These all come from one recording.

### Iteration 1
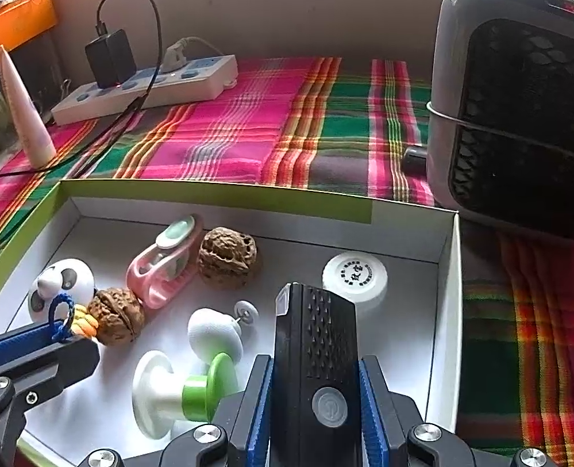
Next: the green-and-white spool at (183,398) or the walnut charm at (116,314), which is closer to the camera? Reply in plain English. Of the green-and-white spool at (183,398) and the walnut charm at (116,314), the shallower in depth is the green-and-white spool.

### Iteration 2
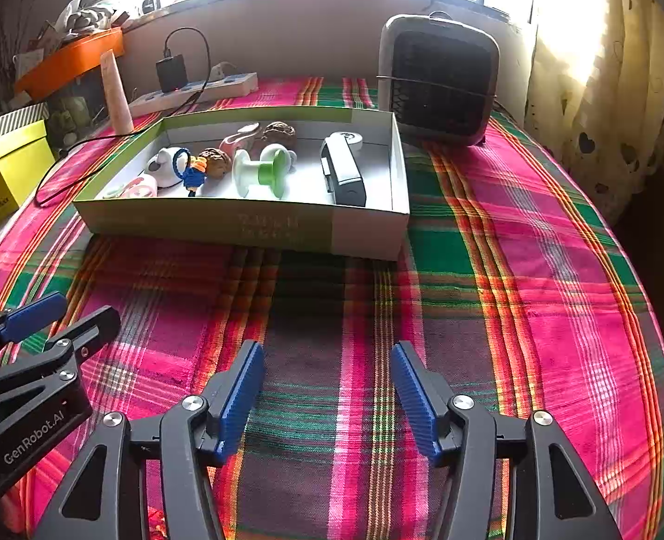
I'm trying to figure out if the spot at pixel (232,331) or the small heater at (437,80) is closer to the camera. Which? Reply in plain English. Checking the spot at pixel (232,331) against the small heater at (437,80), the one with less depth is the spot at pixel (232,331).

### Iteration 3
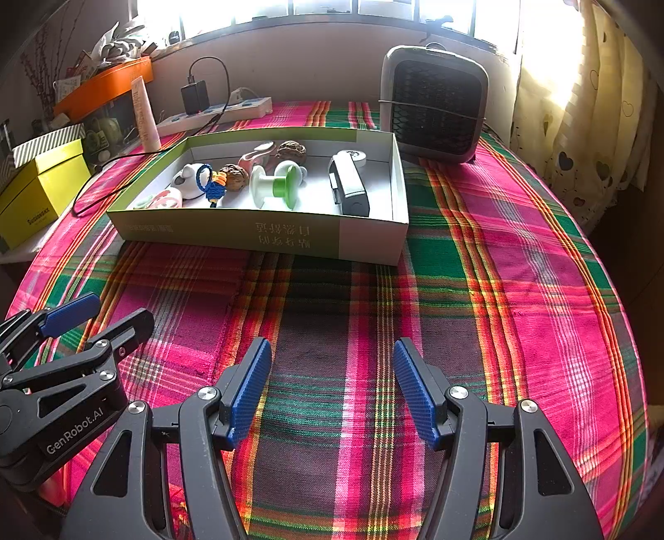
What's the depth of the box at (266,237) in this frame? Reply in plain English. The distance from the camera to the box at (266,237) comes out to 15.2 centimetres.
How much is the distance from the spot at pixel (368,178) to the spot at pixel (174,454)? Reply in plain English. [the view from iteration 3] The actual distance between the spot at pixel (368,178) and the spot at pixel (174,454) is close to 24.9 centimetres.
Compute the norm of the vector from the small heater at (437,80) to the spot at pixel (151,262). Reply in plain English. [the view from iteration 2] In the real scene, the small heater at (437,80) and the spot at pixel (151,262) are separated by 27.7 centimetres, point to point.
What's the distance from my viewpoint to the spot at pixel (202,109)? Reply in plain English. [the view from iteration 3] From the lens, the spot at pixel (202,109) is about 37.7 centimetres away.
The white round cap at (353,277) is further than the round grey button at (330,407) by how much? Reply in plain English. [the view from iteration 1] The white round cap at (353,277) sits deeper in the scene than the round grey button at (330,407), by 4.6 centimetres.
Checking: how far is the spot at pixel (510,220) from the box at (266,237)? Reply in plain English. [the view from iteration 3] Between the spot at pixel (510,220) and the box at (266,237), the distance is 21.6 centimetres.
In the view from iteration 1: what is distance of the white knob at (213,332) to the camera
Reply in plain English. Relative to the camera, the white knob at (213,332) sits at a depth of 12.5 centimetres.
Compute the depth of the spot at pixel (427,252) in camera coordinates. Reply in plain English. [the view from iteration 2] The spot at pixel (427,252) sits 16.4 centimetres from the camera.
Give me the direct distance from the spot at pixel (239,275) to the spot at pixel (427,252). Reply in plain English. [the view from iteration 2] As the crow flies, the spot at pixel (239,275) to the spot at pixel (427,252) is 10.9 centimetres.
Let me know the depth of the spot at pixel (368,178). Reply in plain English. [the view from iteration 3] From the lens, the spot at pixel (368,178) is about 22.0 centimetres away.
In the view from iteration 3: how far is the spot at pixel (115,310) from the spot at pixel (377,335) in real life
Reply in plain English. The distance from the spot at pixel (377,335) to the spot at pixel (115,310) is 18.1 centimetres.
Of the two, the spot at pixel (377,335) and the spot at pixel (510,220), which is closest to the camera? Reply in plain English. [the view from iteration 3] Between the spot at pixel (510,220) and the spot at pixel (377,335), the nearer to the camera turns out to be the spot at pixel (377,335).
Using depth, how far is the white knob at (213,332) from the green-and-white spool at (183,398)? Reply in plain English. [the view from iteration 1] The distance from the white knob at (213,332) to the green-and-white spool at (183,398) is 2.8 centimetres.
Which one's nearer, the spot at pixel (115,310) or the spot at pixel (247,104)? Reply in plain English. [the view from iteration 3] Of the spot at pixel (115,310) and the spot at pixel (247,104), the shallower in depth is the spot at pixel (115,310).
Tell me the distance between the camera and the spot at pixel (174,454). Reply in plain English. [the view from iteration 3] The spot at pixel (174,454) has a depth from the camera of 8.5 centimetres.
